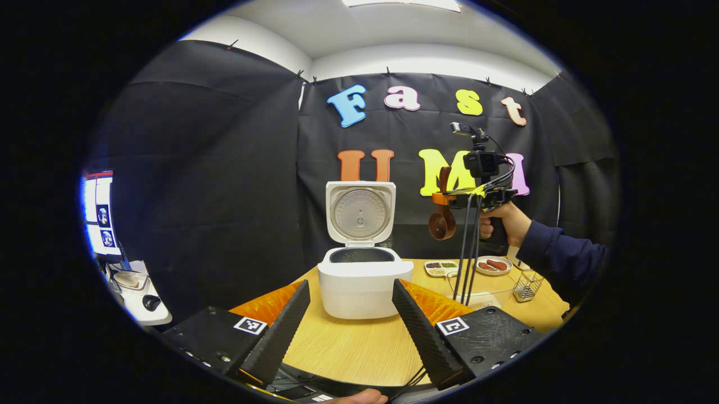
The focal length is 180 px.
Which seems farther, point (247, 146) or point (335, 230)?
point (247, 146)

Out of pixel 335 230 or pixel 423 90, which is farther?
pixel 423 90

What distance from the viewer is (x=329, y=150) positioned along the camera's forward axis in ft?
3.256

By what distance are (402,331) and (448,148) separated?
3.179 ft

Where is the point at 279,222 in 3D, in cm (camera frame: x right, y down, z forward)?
(-42.1, 11.2, 88.3)

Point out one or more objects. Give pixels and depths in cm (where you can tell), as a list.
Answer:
- mouse (151, 301)
- metal chopstick holder (526, 287)
- small divided dish (441, 268): 65.3 cm
- clear container (477, 288)
- screen (96, 210)
- wooden table (359, 348)

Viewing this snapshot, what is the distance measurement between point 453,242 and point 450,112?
33.80 inches

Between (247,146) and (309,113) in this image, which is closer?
(247,146)

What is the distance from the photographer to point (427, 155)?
0.896 meters

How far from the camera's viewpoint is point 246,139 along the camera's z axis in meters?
0.689

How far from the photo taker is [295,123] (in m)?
0.949

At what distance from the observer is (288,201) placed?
3.064ft

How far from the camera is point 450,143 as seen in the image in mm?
861

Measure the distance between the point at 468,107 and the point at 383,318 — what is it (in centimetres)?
125.3

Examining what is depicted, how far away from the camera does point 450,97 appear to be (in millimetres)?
821

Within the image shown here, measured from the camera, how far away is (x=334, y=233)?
23.85 inches

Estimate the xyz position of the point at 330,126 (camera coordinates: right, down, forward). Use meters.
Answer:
(-0.172, -0.537, 0.995)

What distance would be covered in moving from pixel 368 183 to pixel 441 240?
2.008 ft
